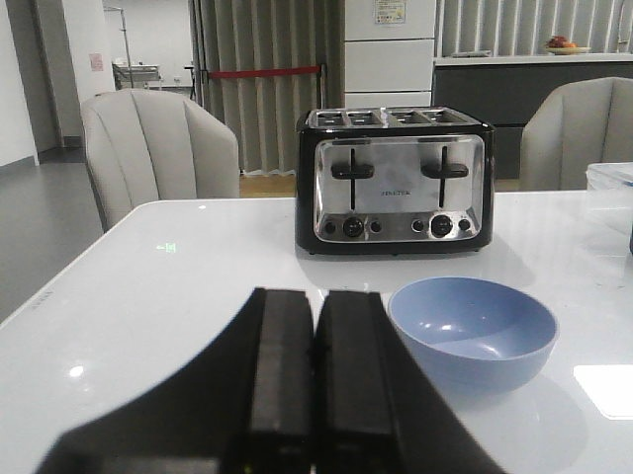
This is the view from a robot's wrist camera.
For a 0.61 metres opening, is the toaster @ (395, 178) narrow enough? yes
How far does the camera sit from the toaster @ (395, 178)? About 62.9 centimetres.
